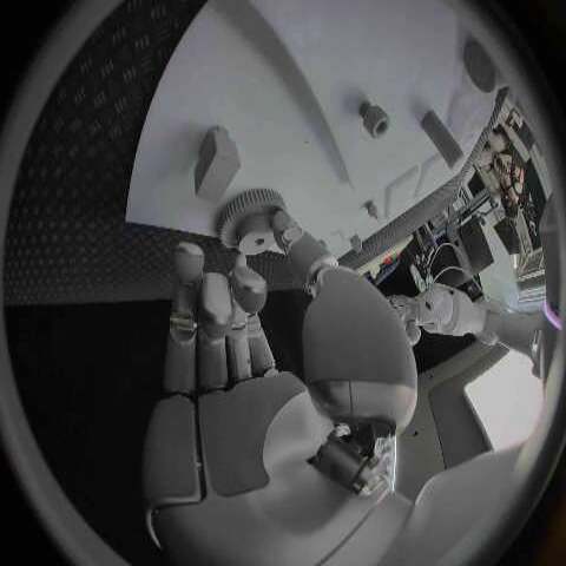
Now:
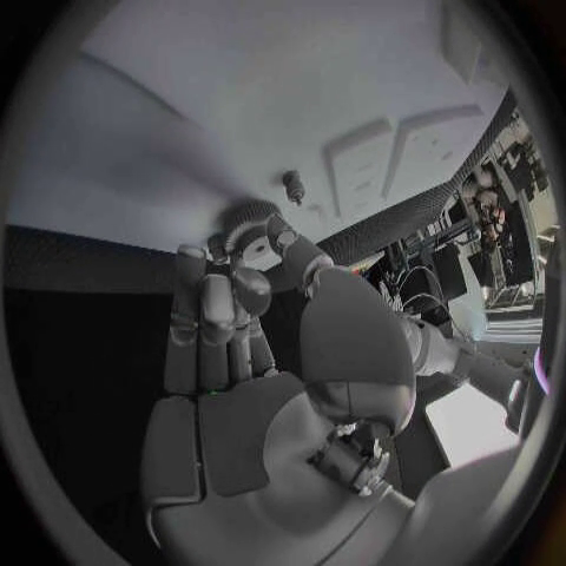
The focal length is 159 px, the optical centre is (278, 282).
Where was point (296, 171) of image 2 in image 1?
[370, 198]
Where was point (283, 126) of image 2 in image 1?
[372, 180]
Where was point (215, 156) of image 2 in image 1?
[341, 196]
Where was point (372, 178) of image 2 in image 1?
[406, 191]
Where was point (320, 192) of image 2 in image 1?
[377, 205]
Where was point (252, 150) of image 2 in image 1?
[356, 191]
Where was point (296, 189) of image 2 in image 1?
[373, 208]
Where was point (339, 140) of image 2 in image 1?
[392, 179]
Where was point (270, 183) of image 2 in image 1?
[357, 205]
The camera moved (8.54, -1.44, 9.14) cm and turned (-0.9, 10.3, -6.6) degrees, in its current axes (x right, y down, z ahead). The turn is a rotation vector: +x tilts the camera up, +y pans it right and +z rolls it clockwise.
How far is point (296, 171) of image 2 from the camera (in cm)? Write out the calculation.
Same point in image 1: (370, 198)
Lens distortion: too large to triangulate
Estimated depth ≈ 10.7 cm
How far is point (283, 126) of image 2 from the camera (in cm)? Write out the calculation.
Same point in image 1: (372, 180)
Lens distortion: too large to triangulate
Estimated depth ≈ 7.2 cm
